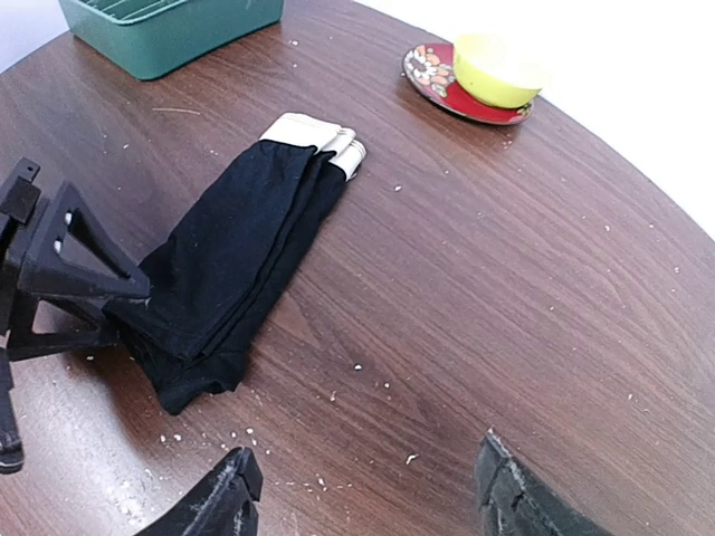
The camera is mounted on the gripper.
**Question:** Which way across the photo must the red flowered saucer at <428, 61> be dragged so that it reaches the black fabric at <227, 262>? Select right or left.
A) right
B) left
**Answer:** B

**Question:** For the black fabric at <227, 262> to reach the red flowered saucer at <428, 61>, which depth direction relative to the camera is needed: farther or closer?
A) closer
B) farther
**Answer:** B

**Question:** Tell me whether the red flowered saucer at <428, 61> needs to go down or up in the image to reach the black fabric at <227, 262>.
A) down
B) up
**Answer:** A

